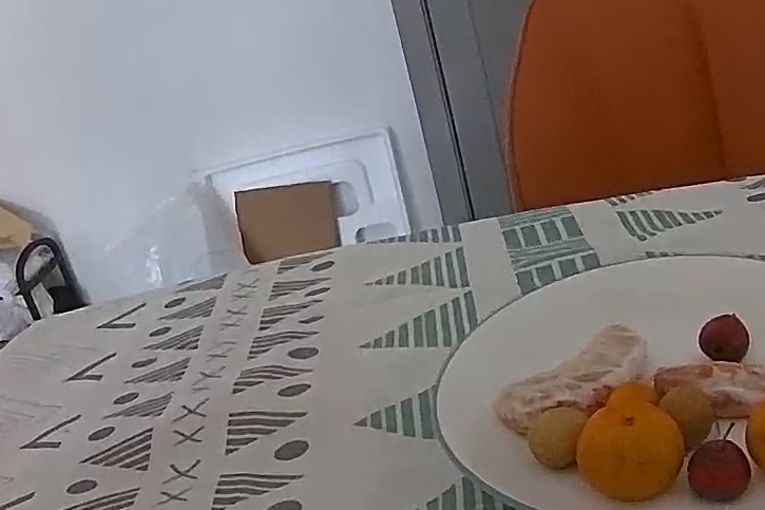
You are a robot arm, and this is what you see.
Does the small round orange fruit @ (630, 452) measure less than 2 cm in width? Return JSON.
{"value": false}
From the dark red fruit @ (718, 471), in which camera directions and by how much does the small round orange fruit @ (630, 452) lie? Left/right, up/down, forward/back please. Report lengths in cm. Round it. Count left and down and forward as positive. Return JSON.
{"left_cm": 3, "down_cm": -1, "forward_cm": 1}
